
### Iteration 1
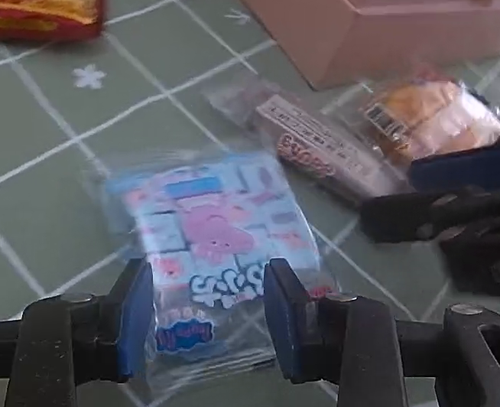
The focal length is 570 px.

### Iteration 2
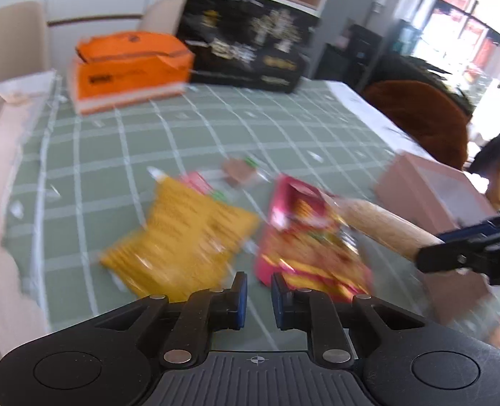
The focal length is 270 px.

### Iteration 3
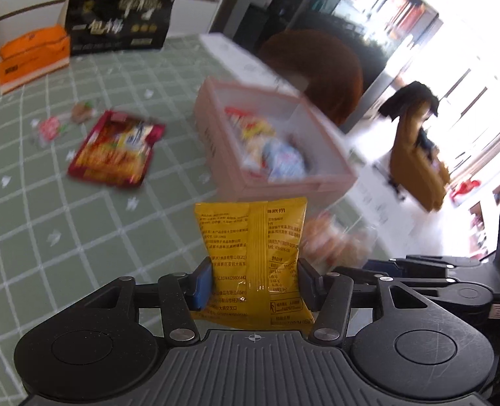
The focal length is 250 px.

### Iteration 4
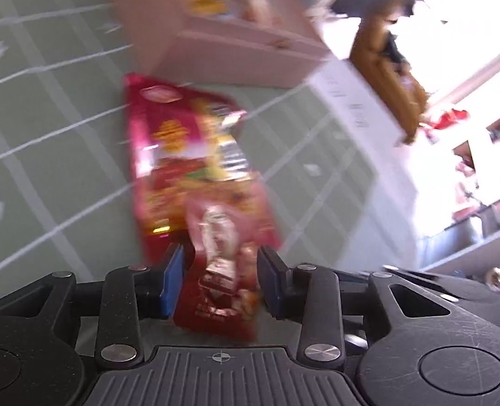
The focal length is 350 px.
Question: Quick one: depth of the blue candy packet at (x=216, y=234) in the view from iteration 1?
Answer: 17.8 cm

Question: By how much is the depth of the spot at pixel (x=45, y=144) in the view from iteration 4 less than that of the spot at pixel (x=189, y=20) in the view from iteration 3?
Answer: 91.9 cm

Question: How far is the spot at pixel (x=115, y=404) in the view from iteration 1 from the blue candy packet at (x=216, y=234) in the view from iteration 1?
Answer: 6.2 cm

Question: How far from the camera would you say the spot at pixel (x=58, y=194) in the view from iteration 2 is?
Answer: 18.6 cm

